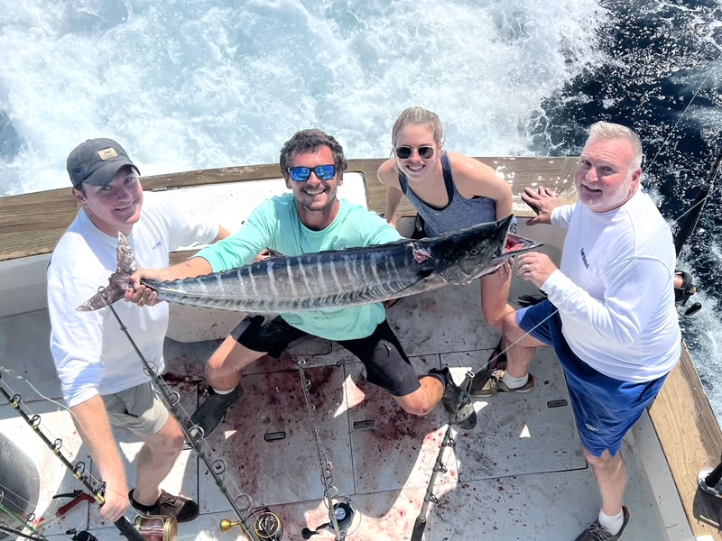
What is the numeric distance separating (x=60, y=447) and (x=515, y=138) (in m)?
5.87

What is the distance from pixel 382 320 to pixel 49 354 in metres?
2.07

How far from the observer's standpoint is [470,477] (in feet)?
9.96

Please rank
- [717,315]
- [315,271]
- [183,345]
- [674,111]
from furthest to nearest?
[674,111] > [717,315] > [183,345] > [315,271]

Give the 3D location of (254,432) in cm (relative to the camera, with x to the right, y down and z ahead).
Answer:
(-60, 92, 317)

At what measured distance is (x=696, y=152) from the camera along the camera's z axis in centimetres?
648

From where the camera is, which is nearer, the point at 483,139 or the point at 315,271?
the point at 315,271

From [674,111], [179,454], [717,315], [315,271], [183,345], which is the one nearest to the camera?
[315,271]

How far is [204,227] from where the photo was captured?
2.79 m

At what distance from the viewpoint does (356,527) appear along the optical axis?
285cm

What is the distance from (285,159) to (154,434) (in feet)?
4.58

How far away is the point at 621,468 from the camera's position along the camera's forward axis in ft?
8.50

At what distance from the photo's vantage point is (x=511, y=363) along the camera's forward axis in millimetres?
3117

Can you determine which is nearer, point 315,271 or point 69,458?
point 315,271

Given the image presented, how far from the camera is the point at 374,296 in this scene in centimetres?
234

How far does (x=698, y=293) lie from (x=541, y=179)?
3314mm

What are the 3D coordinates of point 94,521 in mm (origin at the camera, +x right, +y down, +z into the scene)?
(-1359, 1281, 2848)

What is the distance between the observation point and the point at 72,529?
9.20 feet

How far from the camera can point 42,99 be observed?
22.4 ft

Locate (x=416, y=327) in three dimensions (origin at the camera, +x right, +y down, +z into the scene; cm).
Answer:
(36, 37, 357)

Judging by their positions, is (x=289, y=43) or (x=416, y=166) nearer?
(x=416, y=166)

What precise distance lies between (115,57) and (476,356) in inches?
244

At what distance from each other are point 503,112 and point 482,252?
5.43 m
